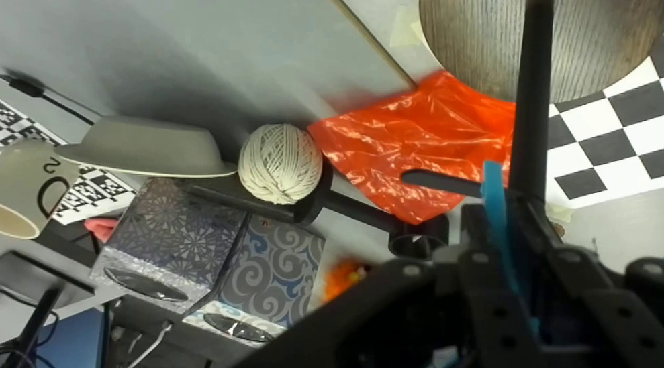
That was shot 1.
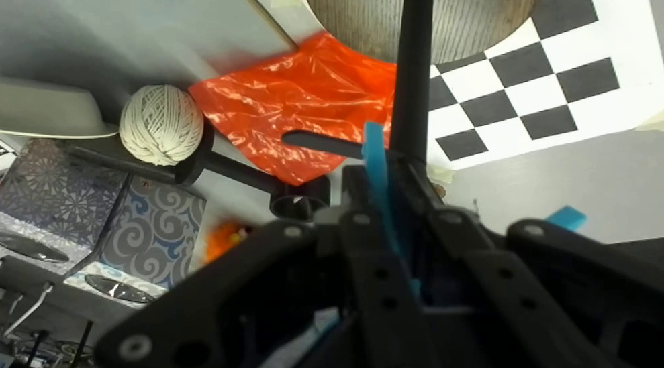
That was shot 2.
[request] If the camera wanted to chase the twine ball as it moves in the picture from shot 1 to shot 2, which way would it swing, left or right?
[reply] left
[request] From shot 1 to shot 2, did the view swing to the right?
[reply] yes
